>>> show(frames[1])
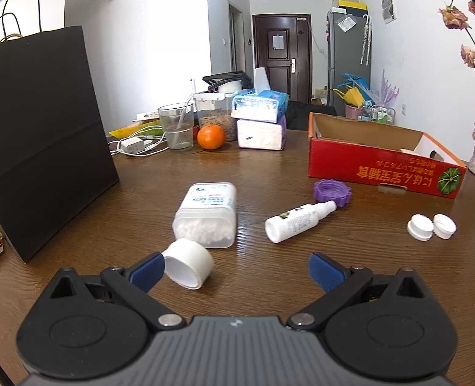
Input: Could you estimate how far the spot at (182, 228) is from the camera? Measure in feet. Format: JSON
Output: {"estimate_ft": 0.7}
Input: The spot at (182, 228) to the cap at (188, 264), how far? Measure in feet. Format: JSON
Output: {"estimate_ft": 0.2}
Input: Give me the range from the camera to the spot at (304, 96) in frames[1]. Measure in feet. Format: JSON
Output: {"estimate_ft": 13.5}
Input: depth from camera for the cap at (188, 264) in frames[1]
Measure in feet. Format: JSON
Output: {"estimate_ft": 0.6}
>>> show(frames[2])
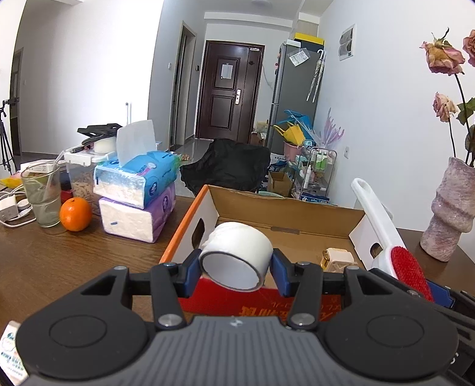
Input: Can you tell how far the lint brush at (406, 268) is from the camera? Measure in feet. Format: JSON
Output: {"estimate_ft": 0.4}
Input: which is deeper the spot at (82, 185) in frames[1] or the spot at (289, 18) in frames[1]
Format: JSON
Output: {"estimate": "spot at (289, 18) in frames[1]"}
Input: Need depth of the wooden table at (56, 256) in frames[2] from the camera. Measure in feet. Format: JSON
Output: {"estimate_ft": 0.8}
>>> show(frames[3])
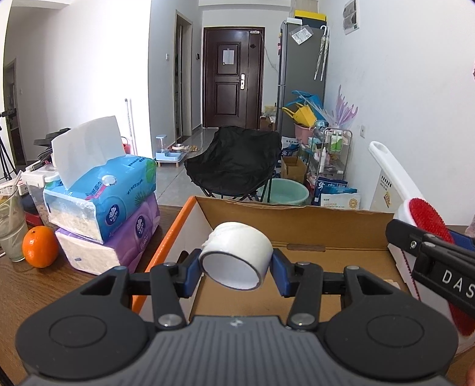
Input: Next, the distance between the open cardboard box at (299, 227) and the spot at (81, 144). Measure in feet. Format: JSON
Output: {"estimate_ft": 0.9}
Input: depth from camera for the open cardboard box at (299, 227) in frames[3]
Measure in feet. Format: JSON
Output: {"estimate_ft": 1.0}
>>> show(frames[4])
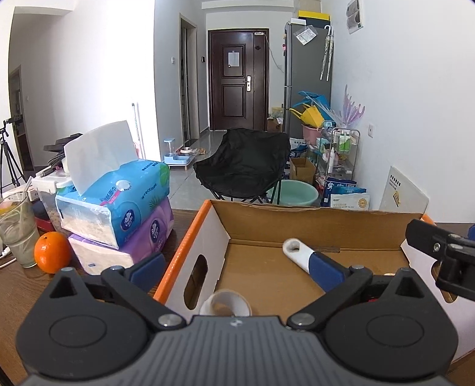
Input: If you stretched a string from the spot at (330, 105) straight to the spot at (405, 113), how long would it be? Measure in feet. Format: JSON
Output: {"estimate_ft": 5.2}
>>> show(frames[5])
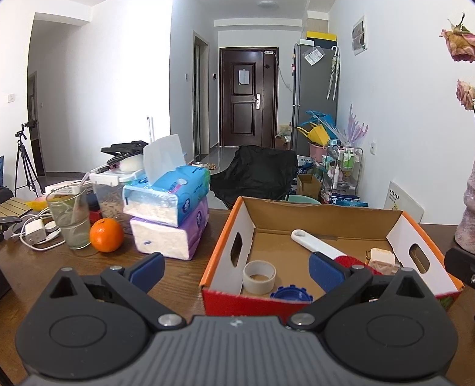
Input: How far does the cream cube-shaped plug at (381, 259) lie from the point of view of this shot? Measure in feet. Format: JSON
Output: {"estimate_ft": 0.9}
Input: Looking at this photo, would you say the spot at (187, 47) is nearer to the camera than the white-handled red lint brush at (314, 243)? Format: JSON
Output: {"estimate": false}
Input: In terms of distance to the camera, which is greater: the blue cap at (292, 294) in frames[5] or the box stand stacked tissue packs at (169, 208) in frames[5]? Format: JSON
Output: {"estimate": "box stand stacked tissue packs"}
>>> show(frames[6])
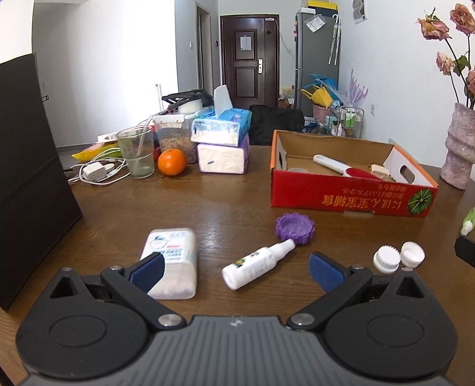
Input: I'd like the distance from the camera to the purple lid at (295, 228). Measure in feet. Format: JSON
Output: {"estimate_ft": 1.0}
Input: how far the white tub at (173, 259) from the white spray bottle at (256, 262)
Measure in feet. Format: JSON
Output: {"estimate_ft": 0.3}
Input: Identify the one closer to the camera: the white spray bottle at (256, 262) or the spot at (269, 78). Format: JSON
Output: {"estimate": "white spray bottle at (256, 262)"}
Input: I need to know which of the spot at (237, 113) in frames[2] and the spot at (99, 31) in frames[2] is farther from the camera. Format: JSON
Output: {"estimate": "spot at (237, 113) in frames[2]"}
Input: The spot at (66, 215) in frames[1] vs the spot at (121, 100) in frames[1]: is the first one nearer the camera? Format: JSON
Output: {"estimate": true}
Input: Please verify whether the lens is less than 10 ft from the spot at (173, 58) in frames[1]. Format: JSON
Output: {"estimate": true}
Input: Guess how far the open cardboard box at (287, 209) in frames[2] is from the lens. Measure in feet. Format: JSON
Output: {"estimate_ft": 1.3}
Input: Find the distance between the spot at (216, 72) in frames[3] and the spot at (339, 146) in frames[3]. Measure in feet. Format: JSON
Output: {"estimate_ft": 10.6}
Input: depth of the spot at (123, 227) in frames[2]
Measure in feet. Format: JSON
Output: {"estimate_ft": 1.1}
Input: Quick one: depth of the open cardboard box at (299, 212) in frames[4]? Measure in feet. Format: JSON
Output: {"estimate_ft": 0.9}
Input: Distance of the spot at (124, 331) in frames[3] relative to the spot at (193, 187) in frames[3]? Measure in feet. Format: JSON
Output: {"estimate_ft": 6.9}
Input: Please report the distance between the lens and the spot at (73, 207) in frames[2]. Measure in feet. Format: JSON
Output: {"estimate_ft": 1.0}
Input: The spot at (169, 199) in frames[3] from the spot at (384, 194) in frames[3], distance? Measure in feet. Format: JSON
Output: {"estimate_ft": 5.4}
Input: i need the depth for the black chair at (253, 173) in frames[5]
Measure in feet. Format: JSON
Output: {"estimate_ft": 5.3}
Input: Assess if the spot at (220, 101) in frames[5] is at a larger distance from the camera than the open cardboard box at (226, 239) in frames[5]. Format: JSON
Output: {"estimate": true}
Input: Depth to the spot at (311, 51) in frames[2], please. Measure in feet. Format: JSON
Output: {"estimate_ft": 7.5}
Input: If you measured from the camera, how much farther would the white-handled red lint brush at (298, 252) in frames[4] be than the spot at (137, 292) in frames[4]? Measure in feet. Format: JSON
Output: {"estimate_ft": 0.7}
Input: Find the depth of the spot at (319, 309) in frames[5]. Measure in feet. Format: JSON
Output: {"estimate_ft": 0.2}
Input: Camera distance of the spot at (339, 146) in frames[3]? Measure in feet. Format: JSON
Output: {"estimate_ft": 5.0}
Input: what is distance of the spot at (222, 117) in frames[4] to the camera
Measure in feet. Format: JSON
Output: {"estimate_ft": 14.0}
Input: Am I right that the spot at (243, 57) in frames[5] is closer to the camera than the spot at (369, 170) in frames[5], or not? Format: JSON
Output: {"estimate": false}
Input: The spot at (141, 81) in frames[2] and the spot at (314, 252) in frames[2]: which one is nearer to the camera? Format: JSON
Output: {"estimate": "spot at (314, 252) in frames[2]"}
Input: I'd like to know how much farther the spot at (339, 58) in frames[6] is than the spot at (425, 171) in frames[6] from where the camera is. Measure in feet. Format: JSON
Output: {"estimate_ft": 6.4}
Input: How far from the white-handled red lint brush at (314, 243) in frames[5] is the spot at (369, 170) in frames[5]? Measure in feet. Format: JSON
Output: {"estimate_ft": 5.0}
